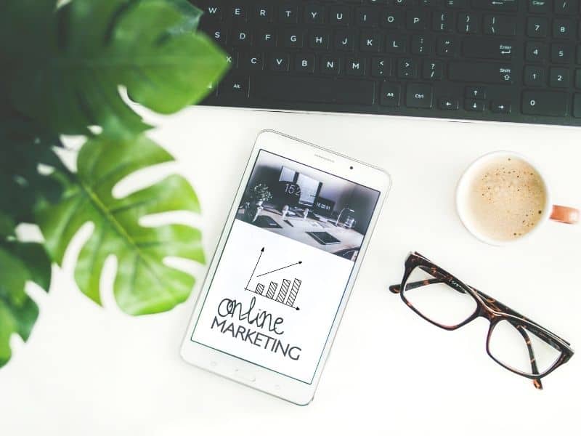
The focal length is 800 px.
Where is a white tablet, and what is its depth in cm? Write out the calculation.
Position in the image: (284, 266)
Opposite edges: (242, 381), (327, 150)
Span in pixels = √((327 - 242)² + (381 - 150)²) = 246 px
Physical span ≈ 18.5 cm
Distance from the camera = focal length × physical span / span in pixels = 800 × 18.5 / 246 = 60.2 cm
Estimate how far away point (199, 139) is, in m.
0.61
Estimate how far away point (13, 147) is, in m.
0.44
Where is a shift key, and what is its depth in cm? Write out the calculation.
Position in the image: (481, 73)
Opposite edges: (448, 70), (512, 74)
Span in pixels = √((512 - 448)² + (74 - 70)²) = 64 px
Physical span ≈ 4.7 cm
Distance from the camera = focal length × physical span / span in pixels = 800 × 4.7 / 64 = 58.8 cm
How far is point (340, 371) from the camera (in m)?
0.61
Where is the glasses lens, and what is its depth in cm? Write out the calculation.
Position in the image: (438, 299)
Opposite edges: (407, 282), (470, 316)
Span in pixels = √((470 - 407)² + (316 - 282)²) = 72 px
Physical span ≈ 5.4 cm
Distance from the camera = focal length × physical span / span in pixels = 800 × 5.4 / 72 = 60.0 cm
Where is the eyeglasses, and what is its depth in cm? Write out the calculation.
Position in the image: (475, 304)
Opposite edges: (404, 273), (561, 365)
Span in pixels = √((561 - 404)² + (365 - 273)²) = 182 px
Physical span ≈ 13.8 cm
Distance from the camera = focal length × physical span / span in pixels = 800 × 13.8 / 182 = 60.7 cm
